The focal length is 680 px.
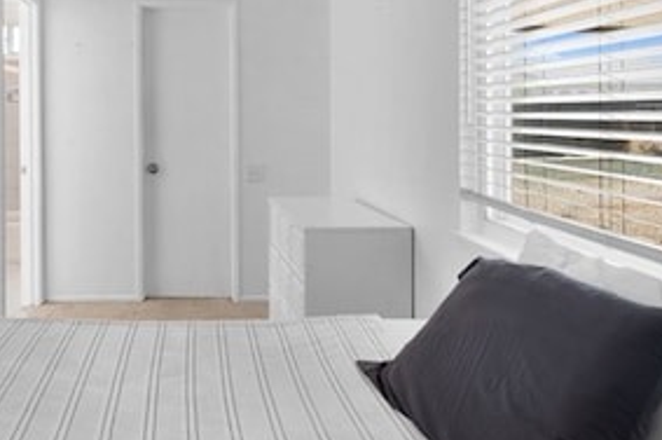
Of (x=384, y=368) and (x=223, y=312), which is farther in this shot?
(x=223, y=312)

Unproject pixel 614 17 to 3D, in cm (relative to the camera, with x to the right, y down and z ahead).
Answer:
(66, -49, 177)

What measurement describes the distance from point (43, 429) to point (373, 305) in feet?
6.08

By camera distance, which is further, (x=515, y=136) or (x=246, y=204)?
(x=246, y=204)

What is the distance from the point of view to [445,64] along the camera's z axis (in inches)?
105

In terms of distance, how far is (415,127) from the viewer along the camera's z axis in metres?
3.03

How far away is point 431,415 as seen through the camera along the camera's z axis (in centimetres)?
139

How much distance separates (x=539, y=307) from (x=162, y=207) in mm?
3762

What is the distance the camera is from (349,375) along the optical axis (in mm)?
1704

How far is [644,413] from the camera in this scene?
1.13m

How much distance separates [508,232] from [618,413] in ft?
4.28

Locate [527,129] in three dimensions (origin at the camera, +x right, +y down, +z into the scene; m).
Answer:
(0.56, -0.28, 2.18)

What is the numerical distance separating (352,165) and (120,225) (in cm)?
167

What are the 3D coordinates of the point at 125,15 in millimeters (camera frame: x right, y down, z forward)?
(-1415, -1409, 4408)

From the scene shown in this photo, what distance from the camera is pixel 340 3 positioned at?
4.32m

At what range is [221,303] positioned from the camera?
476 centimetres

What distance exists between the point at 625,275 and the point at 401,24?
199cm

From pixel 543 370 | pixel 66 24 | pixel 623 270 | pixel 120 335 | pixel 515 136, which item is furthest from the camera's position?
pixel 66 24

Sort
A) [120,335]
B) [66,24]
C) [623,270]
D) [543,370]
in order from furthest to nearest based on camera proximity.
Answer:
[66,24], [120,335], [623,270], [543,370]

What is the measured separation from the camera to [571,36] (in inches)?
77.5

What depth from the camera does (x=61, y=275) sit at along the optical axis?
4.53 m

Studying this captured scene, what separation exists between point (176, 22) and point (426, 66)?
2366 millimetres

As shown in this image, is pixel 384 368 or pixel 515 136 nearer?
pixel 384 368
